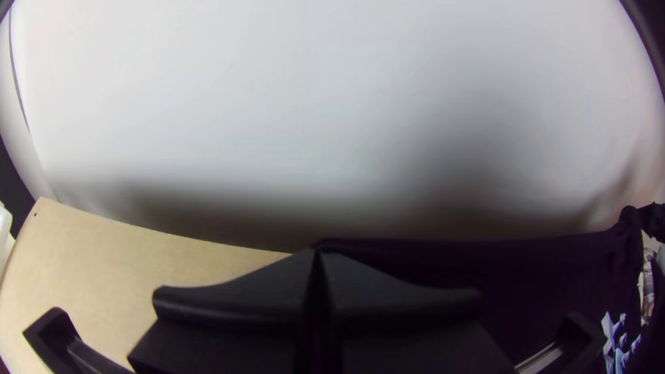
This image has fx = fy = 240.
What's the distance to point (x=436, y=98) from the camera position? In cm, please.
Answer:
16.5 cm
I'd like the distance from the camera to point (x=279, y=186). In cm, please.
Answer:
24.7 cm
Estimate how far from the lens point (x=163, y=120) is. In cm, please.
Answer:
19.9 cm
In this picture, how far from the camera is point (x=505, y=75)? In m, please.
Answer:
0.139 m
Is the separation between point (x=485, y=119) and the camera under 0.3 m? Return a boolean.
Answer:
true
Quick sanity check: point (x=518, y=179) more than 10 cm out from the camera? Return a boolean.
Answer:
true
